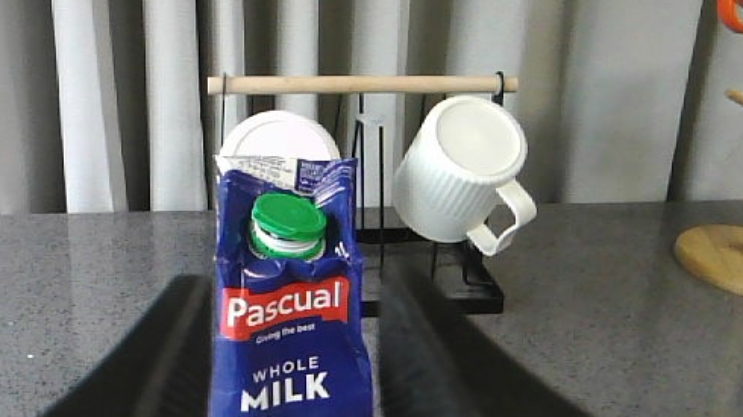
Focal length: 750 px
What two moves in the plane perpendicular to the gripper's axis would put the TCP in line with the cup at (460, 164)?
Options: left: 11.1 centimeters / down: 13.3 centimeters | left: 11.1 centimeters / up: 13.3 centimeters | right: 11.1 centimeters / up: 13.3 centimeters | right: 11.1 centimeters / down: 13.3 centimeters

right: 11.1 centimeters / down: 13.3 centimeters

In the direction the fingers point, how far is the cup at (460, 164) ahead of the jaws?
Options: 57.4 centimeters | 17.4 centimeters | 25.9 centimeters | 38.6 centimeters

38.6 centimeters

